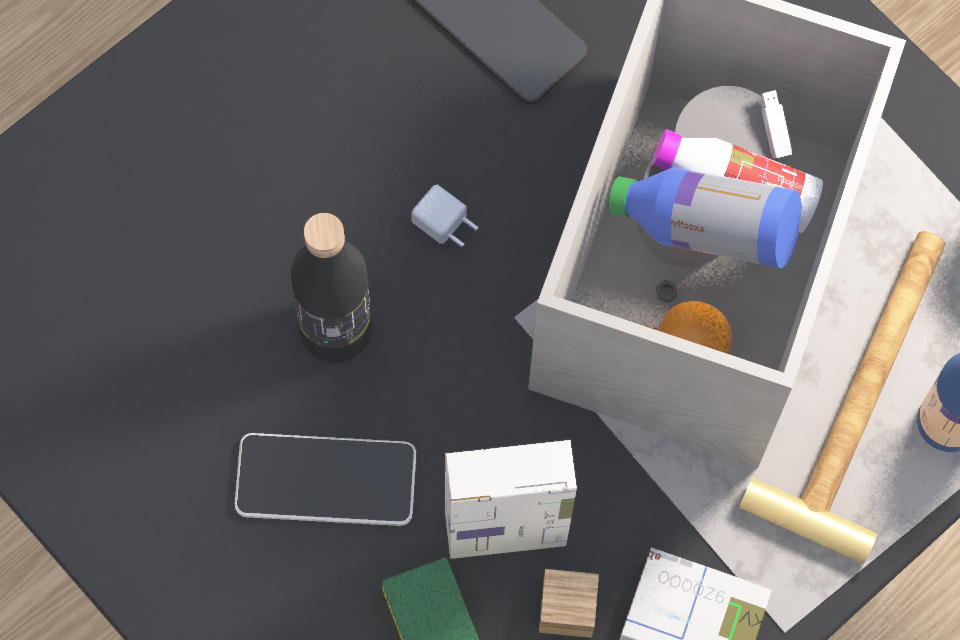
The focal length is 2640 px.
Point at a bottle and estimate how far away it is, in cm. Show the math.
Location: (713, 214)
Edges: (610, 193), (798, 231)
Span in pixels = sqrt((798 - 610)**2 + (231 - 193)**2) = 192 px
Physical span ~ 14.9 cm
Distance from the camera = focal length * physical span / span in pixels = 2640 * 14.9 / 192 = 204.9 cm
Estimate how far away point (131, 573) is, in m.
2.131
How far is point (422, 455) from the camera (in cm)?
216.6
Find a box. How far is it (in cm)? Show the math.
Location: (509, 498)
Edges: (445, 506), (575, 492)
Span in pixels = sqrt((575 - 445)**2 + (506 - 492)**2) = 131 px
Physical span ~ 9.8 cm
Distance from the camera = focal length * physical span / span in pixels = 2640 * 9.8 / 131 = 197.5 cm
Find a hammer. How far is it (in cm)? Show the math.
Location: (851, 421)
Edges: (801, 535), (936, 235)
Span in pixels = sqrt((936 - 801)**2 + (535 - 235)**2) = 329 px
Physical span ~ 28.4 cm
Distance from the camera = focal length * physical span / span in pixels = 2640 * 28.4 / 329 = 227.9 cm
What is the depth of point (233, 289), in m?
2.210
